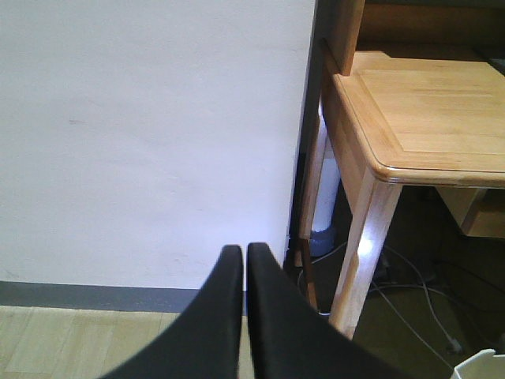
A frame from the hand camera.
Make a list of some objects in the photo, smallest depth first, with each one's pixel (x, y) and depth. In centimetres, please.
- wooden desk: [397, 114]; 60.0 cm
- grey power cable: [455, 345]; 110.2 cm

